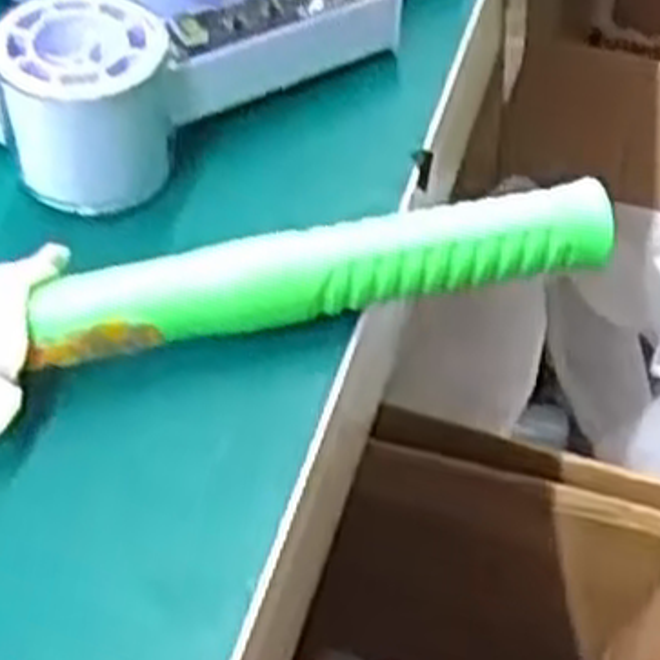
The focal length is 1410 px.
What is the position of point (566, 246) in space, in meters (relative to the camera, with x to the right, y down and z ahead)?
(0.077, -0.027, 0.459)

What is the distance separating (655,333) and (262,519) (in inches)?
29.19

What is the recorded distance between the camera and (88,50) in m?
0.495

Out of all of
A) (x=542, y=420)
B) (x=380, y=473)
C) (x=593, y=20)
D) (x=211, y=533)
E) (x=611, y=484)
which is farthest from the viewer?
(x=542, y=420)

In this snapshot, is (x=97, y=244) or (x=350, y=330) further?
(x=97, y=244)

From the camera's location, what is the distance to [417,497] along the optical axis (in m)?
0.875

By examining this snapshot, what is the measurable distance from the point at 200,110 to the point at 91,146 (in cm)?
4.7

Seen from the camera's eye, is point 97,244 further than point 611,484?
No

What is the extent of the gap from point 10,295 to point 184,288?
54 mm

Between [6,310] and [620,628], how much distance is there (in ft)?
1.661

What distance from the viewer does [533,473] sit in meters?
0.807

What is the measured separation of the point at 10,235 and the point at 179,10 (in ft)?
0.340

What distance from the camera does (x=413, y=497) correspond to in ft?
2.871

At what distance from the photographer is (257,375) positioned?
452mm

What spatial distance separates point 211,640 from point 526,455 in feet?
1.406

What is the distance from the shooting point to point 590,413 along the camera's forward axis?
1.140 meters

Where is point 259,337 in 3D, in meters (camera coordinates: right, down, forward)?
(-0.023, 0.003, 0.457)

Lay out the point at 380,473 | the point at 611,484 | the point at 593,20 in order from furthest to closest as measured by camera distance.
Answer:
the point at 593,20
the point at 380,473
the point at 611,484

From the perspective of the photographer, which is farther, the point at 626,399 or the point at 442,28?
the point at 626,399

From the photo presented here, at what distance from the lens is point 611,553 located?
31.51 inches

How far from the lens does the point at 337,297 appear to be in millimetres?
455

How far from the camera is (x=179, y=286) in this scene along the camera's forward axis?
0.450 meters

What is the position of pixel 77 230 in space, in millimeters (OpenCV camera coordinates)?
(-90, -36, 516)
